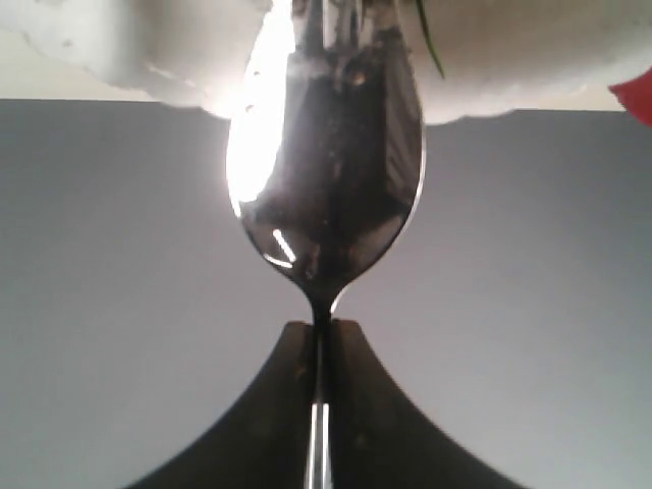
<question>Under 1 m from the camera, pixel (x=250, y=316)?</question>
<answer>yep</answer>
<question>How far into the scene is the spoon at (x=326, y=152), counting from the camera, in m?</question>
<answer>It's about 0.105 m away.</answer>
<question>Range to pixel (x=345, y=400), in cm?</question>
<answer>Pixel (x=345, y=400) sits about 8.2 cm away.</answer>
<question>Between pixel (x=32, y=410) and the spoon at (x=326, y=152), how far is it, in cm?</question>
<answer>I'd say 66.5 cm.</answer>
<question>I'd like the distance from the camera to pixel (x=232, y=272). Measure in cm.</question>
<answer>65.5 cm from the camera.</answer>
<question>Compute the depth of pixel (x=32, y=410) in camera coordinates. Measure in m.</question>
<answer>Pixel (x=32, y=410) sits about 0.613 m away.</answer>
